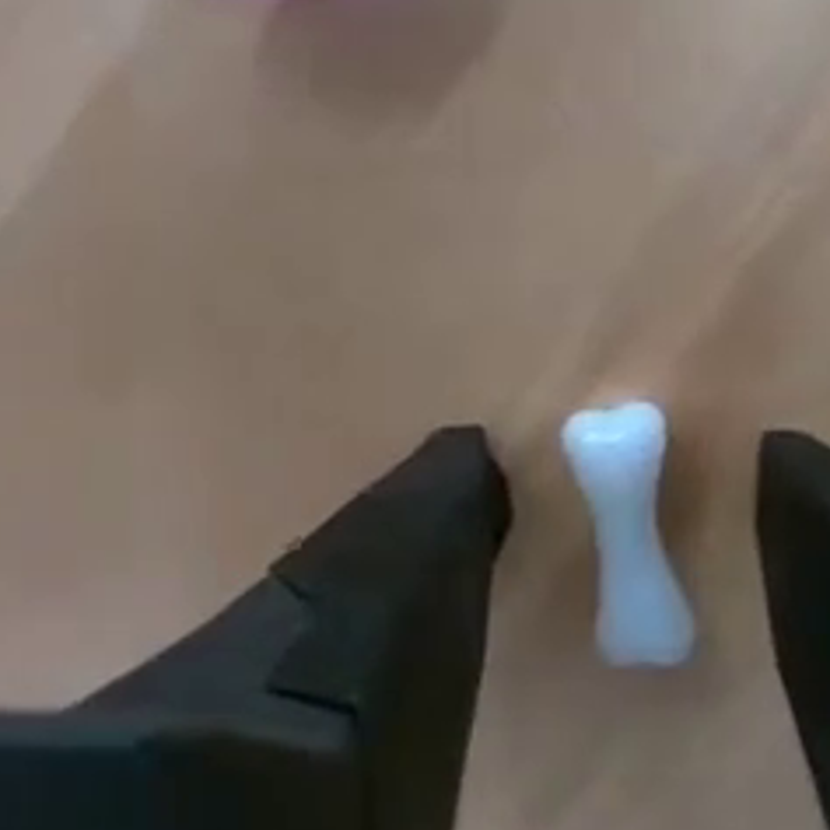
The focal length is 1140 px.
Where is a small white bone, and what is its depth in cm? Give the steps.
Position in the image: (625, 527)
Edges: (610, 405), (644, 665)
Size in pixels = sqrt((644 - 610)^2 + (665 - 405)^2) = 262 px
True size: about 2.2 cm
Distance = focal length * true size / size in pixels = 1140 * 2.2 / 262 = 9.6 cm
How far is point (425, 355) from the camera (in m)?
0.090
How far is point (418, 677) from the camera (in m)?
0.071
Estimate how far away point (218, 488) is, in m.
0.086
